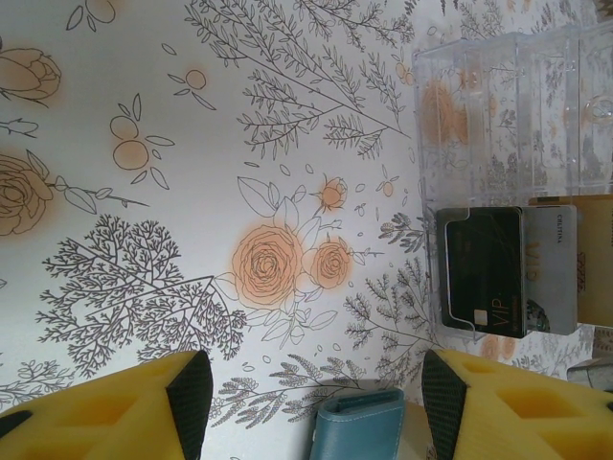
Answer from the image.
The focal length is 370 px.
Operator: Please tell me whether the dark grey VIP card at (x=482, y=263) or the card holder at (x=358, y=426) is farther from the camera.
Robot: the dark grey VIP card
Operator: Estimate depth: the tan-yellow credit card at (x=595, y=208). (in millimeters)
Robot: roughly 230 millimeters
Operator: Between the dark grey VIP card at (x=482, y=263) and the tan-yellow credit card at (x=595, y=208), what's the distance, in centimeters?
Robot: roughly 7.4 centimeters
